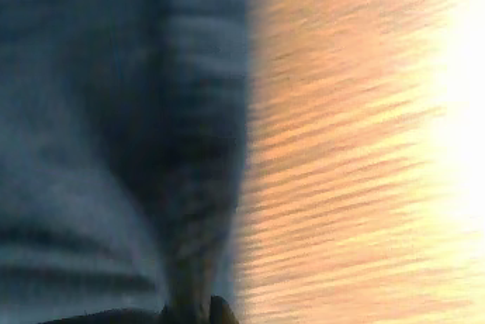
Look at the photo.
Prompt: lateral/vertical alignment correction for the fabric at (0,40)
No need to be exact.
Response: Translate 4 cm to the left and 5 cm up.

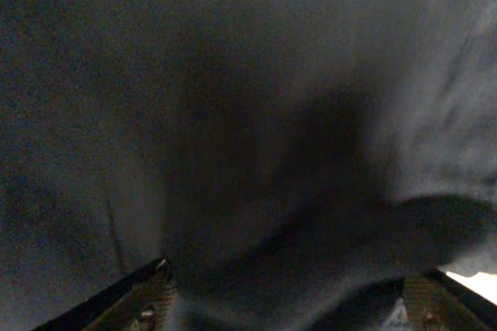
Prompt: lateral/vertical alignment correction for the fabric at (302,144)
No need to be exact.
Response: Translate 0 cm to the right and 4 cm up.

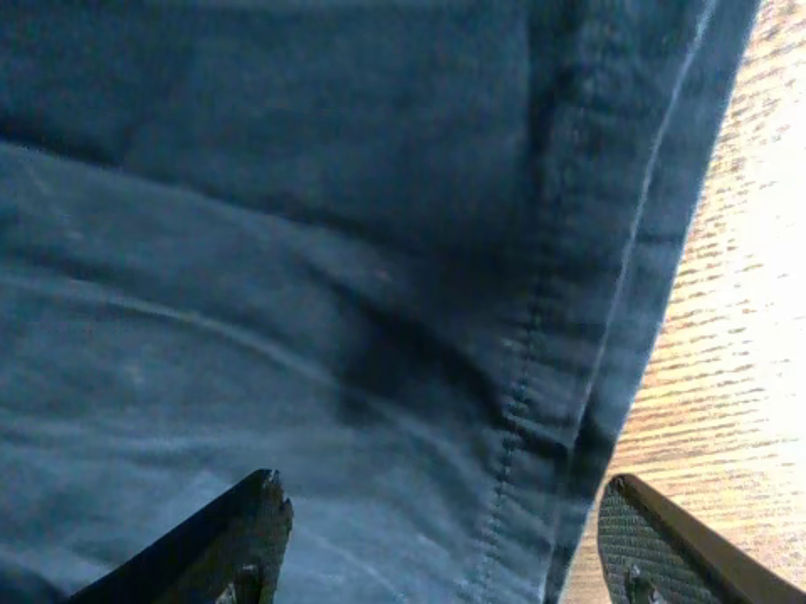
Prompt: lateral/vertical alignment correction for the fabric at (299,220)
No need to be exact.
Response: Translate 2 cm to the left and 5 cm up.

